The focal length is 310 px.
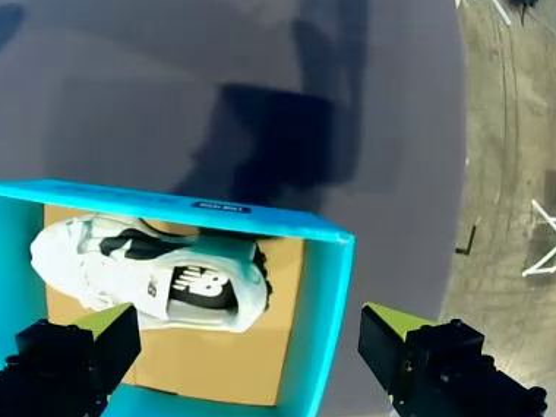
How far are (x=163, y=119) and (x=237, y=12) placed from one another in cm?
17.5

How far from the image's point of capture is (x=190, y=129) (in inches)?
14.00

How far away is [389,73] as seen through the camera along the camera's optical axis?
1.245 feet

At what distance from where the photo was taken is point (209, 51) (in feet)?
1.145

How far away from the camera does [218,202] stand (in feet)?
1.150

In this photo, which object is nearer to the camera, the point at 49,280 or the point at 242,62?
the point at 49,280

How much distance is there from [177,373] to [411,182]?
41.9 cm

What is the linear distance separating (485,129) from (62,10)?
66.12 inches

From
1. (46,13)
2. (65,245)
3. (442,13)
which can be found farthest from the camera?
(442,13)

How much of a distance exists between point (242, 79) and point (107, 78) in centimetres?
18.0

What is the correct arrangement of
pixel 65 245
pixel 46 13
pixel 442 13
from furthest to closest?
pixel 442 13
pixel 46 13
pixel 65 245

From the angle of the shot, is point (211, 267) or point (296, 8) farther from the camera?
point (296, 8)

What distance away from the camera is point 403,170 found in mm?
393

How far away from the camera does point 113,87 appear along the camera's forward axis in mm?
337

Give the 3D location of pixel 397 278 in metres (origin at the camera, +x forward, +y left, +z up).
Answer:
(0.407, -0.169, -0.100)

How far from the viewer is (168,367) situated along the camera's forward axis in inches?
14.75

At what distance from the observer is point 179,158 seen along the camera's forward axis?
1.172 feet

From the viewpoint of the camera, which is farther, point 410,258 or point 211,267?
point 410,258

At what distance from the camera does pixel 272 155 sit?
37.1cm

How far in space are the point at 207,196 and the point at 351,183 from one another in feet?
0.595

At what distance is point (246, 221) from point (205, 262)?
78mm

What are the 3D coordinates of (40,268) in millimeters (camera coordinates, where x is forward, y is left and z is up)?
(282, 277, -76)

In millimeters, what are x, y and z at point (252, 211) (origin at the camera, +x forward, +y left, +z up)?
(304, 25, -3)
